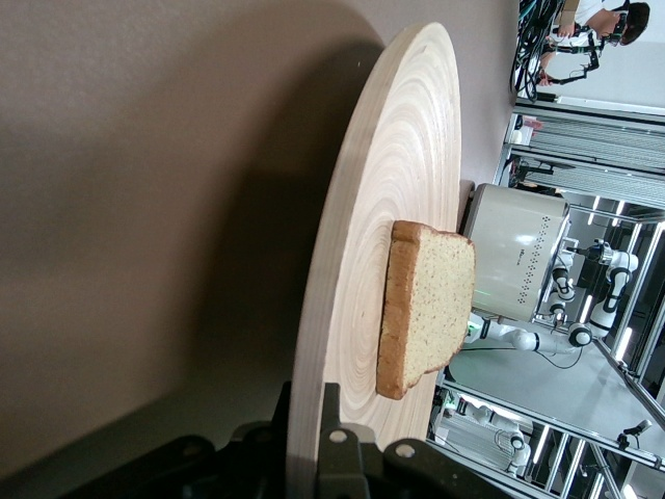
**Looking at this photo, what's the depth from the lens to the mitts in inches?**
not found

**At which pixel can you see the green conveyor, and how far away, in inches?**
not in this picture

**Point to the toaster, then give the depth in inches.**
(515, 255), 29.7 inches

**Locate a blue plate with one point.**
not in view

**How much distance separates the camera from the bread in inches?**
10.4

